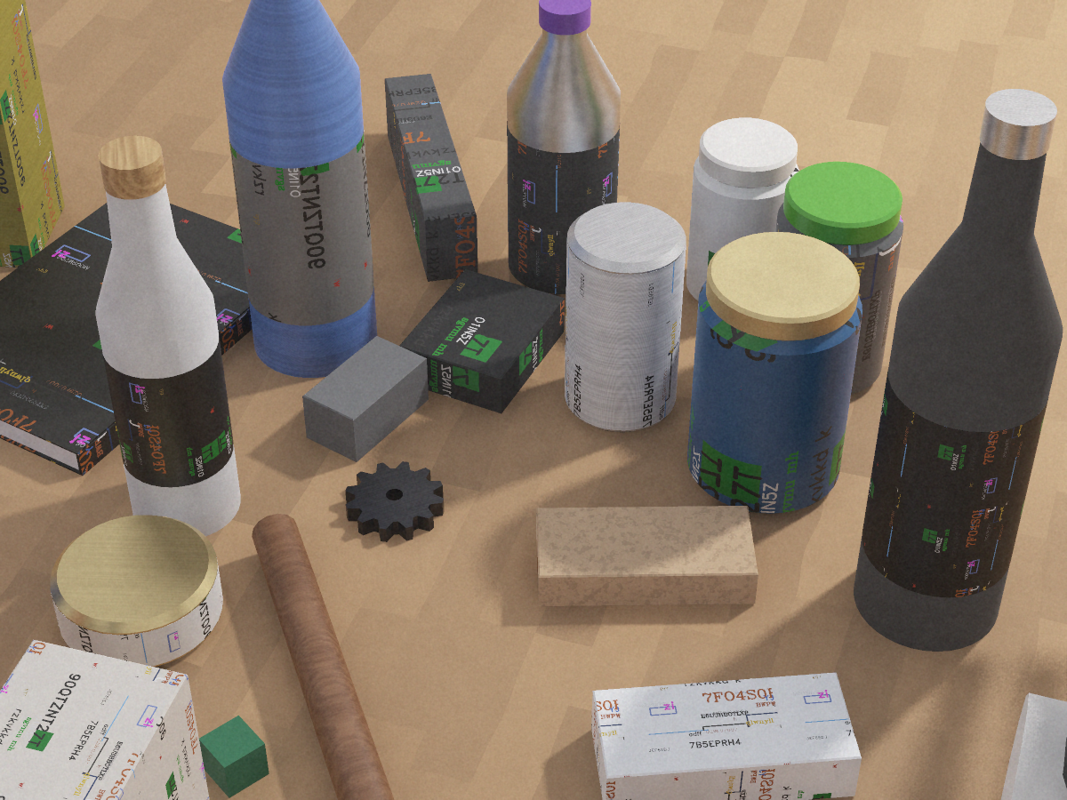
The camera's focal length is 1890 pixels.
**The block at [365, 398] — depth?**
Approx. 1074 millimeters

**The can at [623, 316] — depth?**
Approx. 1041 millimeters

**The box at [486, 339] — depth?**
Approx. 1124 millimeters

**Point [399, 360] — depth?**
Approx. 1100 millimeters

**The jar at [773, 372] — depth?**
Approx. 977 millimeters

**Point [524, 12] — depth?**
Approx. 1484 millimeters

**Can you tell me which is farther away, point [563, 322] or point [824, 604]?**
Point [563, 322]

